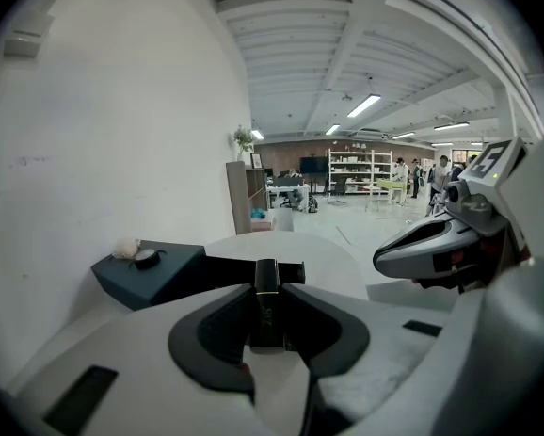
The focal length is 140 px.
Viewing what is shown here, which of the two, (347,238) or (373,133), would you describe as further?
(373,133)

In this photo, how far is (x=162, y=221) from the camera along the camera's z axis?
397 millimetres

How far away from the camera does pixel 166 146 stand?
39.7 cm

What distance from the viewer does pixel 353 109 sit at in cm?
242.7

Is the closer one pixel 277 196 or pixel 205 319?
pixel 205 319

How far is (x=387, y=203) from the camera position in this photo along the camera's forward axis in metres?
4.337

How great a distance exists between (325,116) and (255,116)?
1.898m

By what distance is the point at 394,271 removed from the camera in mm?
112

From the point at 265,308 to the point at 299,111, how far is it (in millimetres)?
4177

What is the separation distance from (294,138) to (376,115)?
2.525 m

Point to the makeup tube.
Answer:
(265, 299)

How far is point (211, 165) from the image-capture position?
71.8cm

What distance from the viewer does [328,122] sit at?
3692 millimetres

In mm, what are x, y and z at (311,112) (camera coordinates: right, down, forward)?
(1035, -2734, 3143)

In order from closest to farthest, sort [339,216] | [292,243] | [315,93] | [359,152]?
[292,243], [315,93], [339,216], [359,152]

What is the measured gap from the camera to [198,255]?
24.8 cm

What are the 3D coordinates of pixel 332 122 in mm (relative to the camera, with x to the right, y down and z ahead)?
(1847, -2854, 3651)

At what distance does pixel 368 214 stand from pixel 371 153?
2252mm
